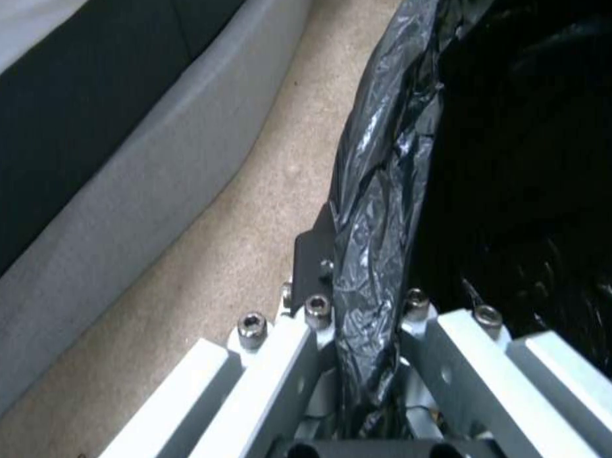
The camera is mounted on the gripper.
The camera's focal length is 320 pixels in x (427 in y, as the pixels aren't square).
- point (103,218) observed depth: 0.427 metres.
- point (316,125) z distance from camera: 0.672 metres.
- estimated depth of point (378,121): 0.115 metres.
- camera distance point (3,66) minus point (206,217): -0.296 metres.
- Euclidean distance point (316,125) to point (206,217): 0.267 metres.
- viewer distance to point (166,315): 0.479 metres.
